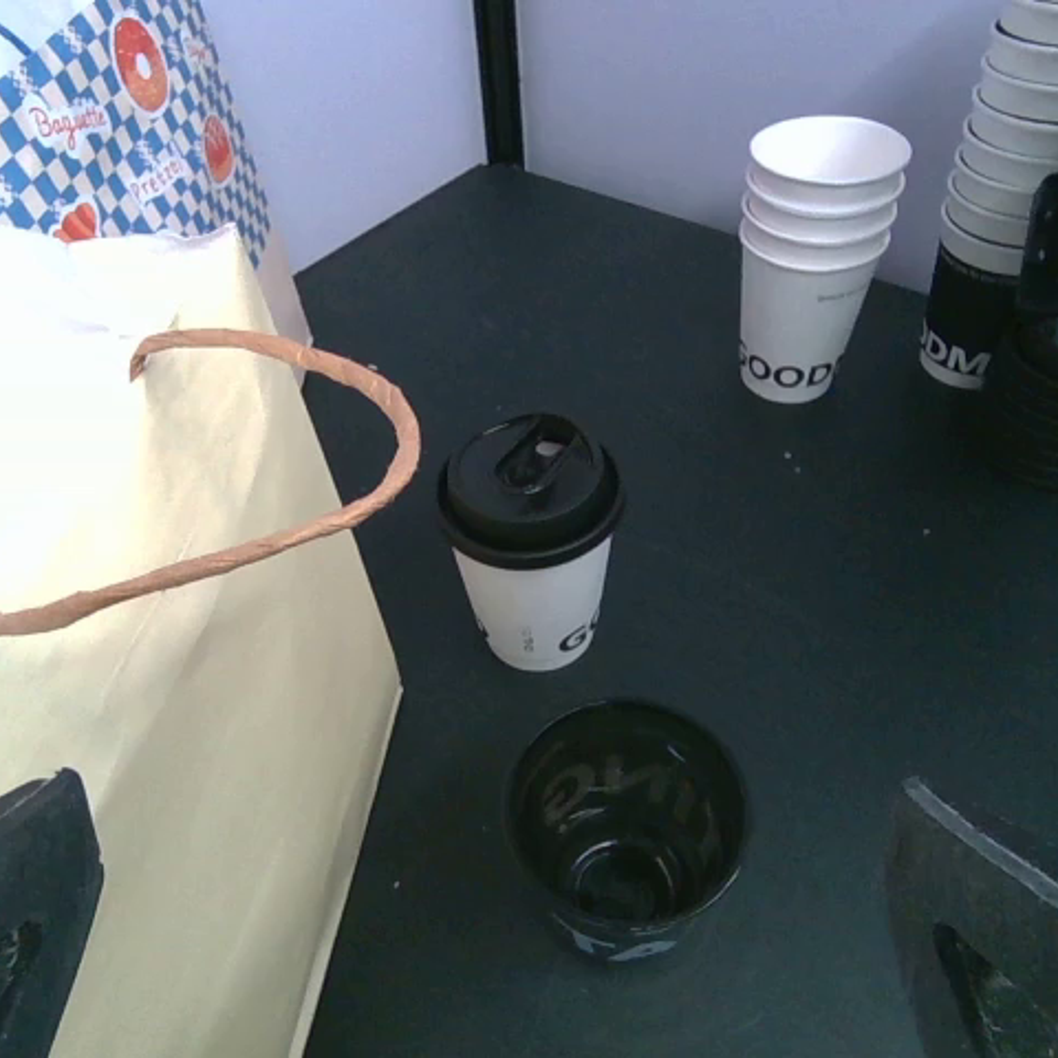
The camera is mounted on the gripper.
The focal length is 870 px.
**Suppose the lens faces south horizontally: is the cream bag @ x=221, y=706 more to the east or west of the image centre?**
east

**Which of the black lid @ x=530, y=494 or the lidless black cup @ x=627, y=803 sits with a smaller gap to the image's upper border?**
the black lid

